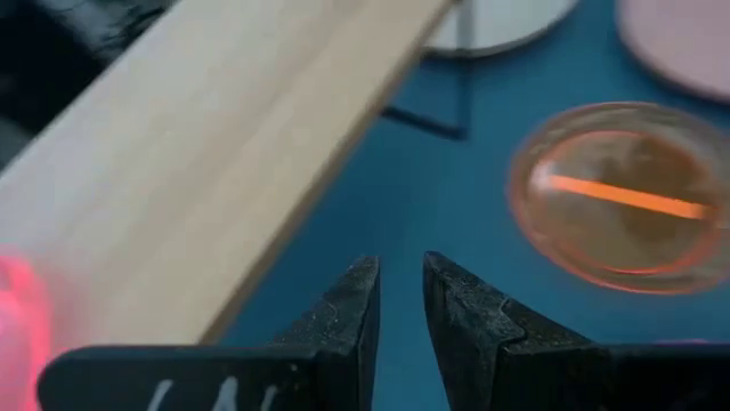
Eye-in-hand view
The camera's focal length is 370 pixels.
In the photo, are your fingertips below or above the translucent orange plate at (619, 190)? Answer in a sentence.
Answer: The fingertips appear below the translucent orange plate at (619, 190) in the photo.
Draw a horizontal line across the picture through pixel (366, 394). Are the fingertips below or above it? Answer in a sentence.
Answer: The fingertips appear above pixel (366, 394) in the picture.
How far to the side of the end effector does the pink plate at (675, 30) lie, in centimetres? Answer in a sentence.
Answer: The side-to-side move that centers the gripper on the pink plate at (675, 30) is 26.4 centimetres right.
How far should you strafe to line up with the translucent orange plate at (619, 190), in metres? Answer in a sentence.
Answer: To line the gripper up with the translucent orange plate at (619, 190), it needs to move 0.182 metres right.
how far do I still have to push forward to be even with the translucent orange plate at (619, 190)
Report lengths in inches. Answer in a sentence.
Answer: For the fingertips to be even with the translucent orange plate at (619, 190), the arm must advance 6.8 inches.
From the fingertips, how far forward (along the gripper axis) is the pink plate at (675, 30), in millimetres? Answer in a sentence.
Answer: To be level with the pink plate at (675, 30), the gripper must still advance 267 millimetres.
